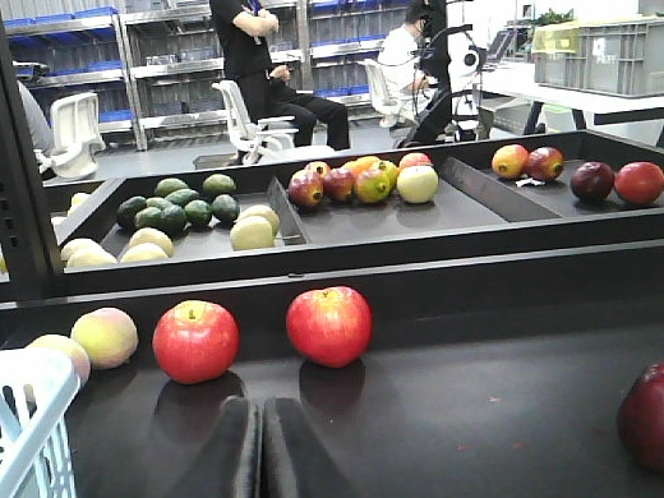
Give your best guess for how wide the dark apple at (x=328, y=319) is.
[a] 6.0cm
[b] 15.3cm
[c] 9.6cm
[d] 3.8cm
c
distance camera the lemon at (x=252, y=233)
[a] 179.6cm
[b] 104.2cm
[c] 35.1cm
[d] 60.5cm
b
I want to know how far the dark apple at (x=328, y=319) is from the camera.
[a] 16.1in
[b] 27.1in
b
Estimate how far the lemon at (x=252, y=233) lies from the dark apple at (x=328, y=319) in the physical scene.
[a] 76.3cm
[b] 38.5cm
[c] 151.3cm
b
